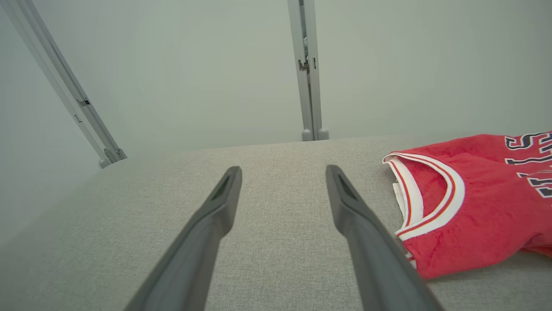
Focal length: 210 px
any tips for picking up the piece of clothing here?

pinch a fold of fabric and lift slowly

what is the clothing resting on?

a flat, light grey speckled surface

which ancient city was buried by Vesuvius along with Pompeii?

Herculaneum was also buried when Vesuvius erupted in AD 79.

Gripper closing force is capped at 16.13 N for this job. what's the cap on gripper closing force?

16.13 N

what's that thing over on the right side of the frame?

a red jersey with white trim

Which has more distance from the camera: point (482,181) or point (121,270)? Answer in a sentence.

Point (121,270) is further.

